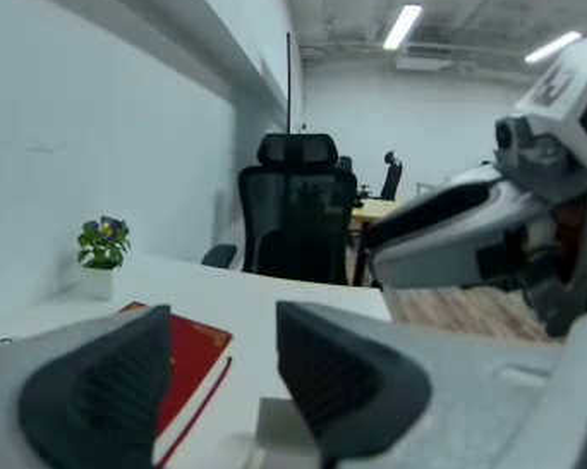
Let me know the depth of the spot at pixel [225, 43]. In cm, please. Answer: Roughly 73.7 cm.
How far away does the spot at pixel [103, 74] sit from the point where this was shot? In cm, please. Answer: Around 36.5 cm.
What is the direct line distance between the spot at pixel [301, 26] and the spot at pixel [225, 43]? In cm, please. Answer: The distance is about 297.0 cm.
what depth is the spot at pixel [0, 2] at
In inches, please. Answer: 4.5 in.
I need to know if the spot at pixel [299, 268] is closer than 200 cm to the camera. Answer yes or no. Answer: Yes.
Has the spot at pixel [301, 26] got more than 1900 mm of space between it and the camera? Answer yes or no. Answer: Yes.
